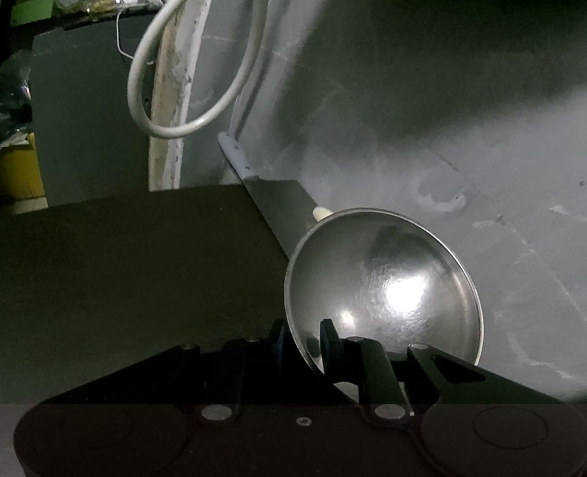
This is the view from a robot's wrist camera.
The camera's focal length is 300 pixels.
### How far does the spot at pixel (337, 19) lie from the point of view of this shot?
26.8cm

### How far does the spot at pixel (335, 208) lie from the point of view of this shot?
32.9cm

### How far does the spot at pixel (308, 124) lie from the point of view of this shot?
34.4cm

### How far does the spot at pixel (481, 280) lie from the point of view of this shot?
19.5cm

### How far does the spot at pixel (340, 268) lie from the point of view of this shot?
18.7cm

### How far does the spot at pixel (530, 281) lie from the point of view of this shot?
15.9cm

